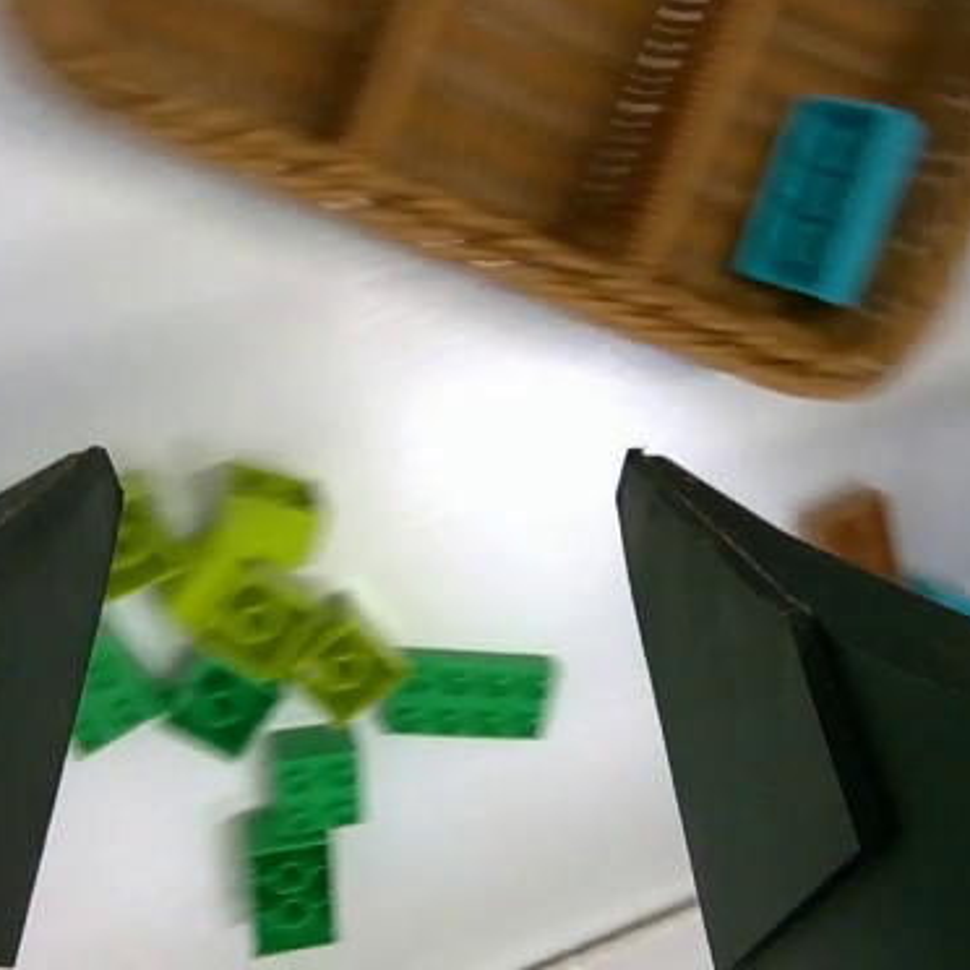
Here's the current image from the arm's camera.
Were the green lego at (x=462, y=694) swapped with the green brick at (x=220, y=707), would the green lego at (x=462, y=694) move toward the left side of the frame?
yes
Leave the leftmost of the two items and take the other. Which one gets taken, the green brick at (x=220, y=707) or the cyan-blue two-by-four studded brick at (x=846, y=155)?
the cyan-blue two-by-four studded brick
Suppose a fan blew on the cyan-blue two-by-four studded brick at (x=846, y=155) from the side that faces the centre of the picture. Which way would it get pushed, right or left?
right
